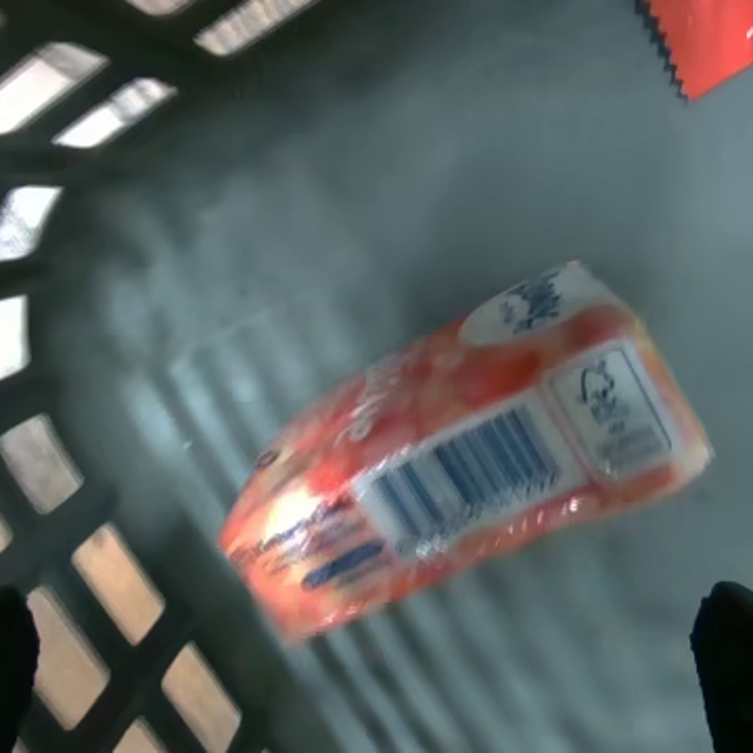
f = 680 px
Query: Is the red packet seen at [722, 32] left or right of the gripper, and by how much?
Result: 6.3 centimetres to the right
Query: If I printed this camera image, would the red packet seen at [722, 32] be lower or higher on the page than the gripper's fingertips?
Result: higher
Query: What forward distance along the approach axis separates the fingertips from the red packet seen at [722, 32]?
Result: 6.2 centimetres
